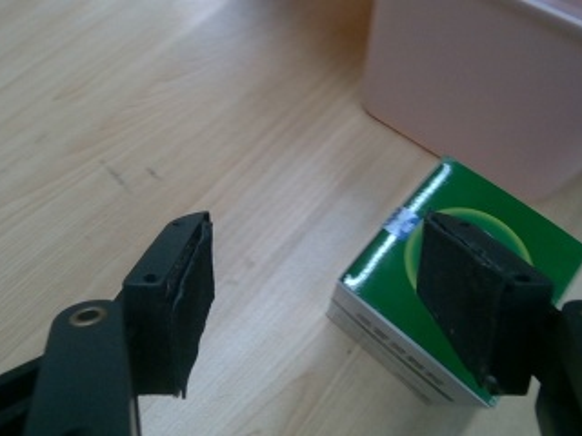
Tell which is farther away: the carton at pixel x=397, y=280 or the pink wall at pixel x=517, y=82.
(1) the carton
(2) the pink wall
2
Between the surface at x=501, y=177 and the surface at x=131, y=95, which is at greater depth?
(1) the surface at x=131, y=95
(2) the surface at x=501, y=177
1
Does the surface at x=533, y=182 sit beyond the 470 millimetres mark from the camera?
(1) Yes
(2) No
2
Please determine how far apart the carton at pixel x=397, y=280 and the pink wall at pixel x=517, y=82 are.
(1) 124 millimetres
(2) 63 millimetres
1
How far from the camera would you say the surface at x=257, y=129 is?
(1) 34 millimetres
(2) 147 millimetres
(3) 71 millimetres
(4) 303 millimetres
4
